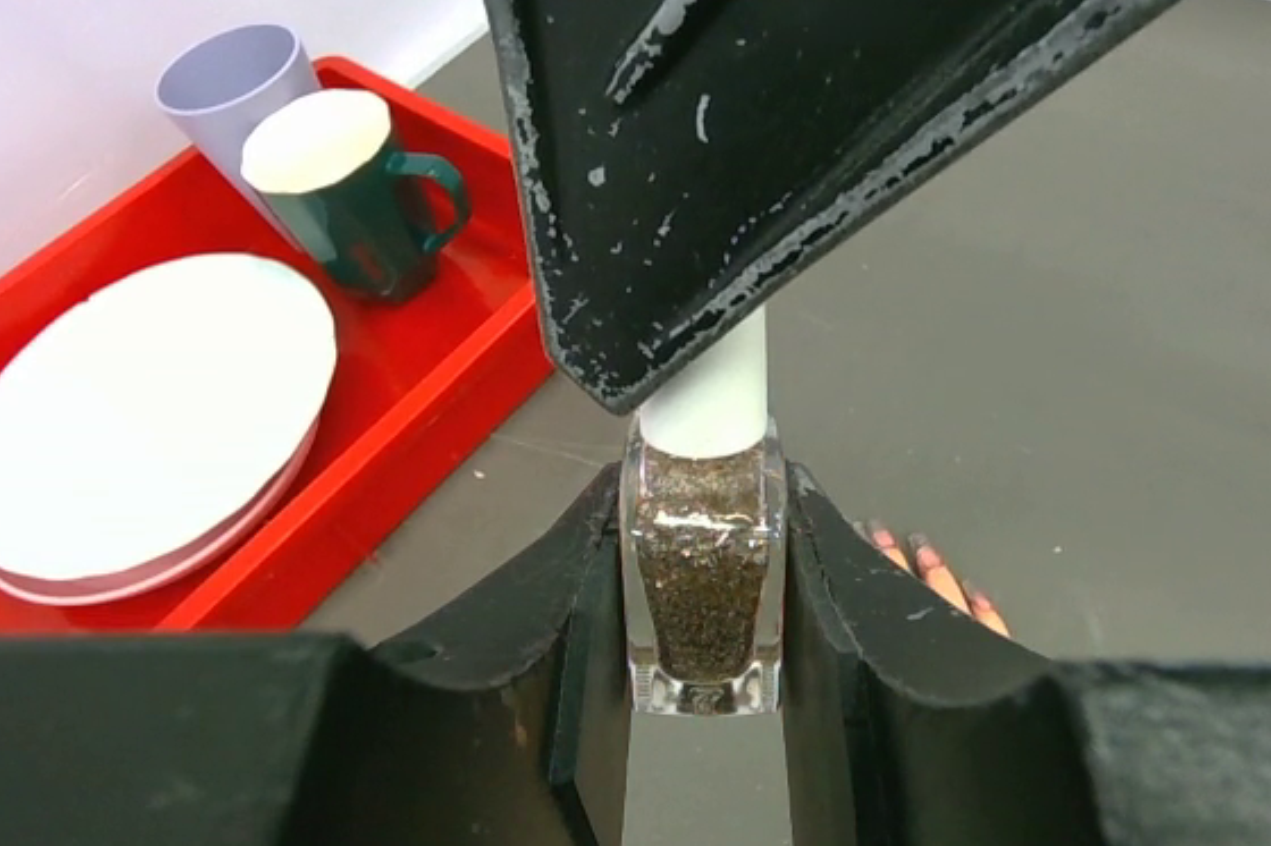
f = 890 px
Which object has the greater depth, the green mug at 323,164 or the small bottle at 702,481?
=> green mug
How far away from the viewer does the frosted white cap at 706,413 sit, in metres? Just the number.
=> 0.110
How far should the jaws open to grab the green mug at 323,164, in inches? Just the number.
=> 3.1
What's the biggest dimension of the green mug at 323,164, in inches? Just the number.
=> 4.7
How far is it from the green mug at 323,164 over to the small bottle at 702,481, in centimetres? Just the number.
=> 42.9
